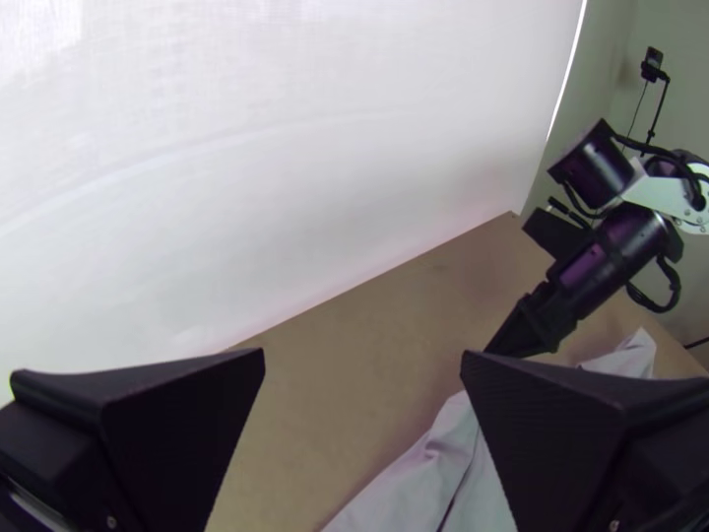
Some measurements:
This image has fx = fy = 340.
Camera distance of the spot at 534,274? No need to be exact. Say it as you would aloud.
Five hundred forty-six millimetres.

Camera distance of the spot at 478,252? No need to be exact. Say it as you would aloud.
Five hundred seventy-five millimetres.

Camera distance of the spot at 143,508? No need to be exact. Say it as you would aloud.
Forty-one millimetres.

Camera distance of the spot at 228,99? No need to be exact. Say it as you would aloud.
Two hundred fifty-two millimetres.

Camera distance of the spot at 314,328? No need to be exact. Say it as you would aloud.
Four hundred eighteen millimetres.

